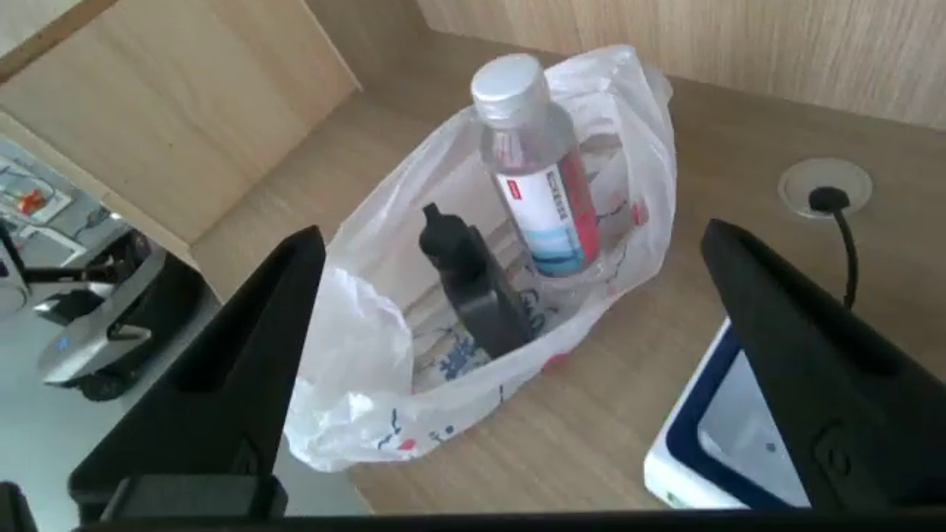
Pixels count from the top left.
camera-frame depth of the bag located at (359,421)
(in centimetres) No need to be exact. About 31 centimetres.
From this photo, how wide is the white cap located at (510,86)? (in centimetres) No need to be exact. 4 centimetres, roughly.
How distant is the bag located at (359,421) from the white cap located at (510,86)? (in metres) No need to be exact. It's about 0.23 metres.
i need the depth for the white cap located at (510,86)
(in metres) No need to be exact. It's about 0.27 metres away.
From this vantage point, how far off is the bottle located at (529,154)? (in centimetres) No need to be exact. It's 29 centimetres away.
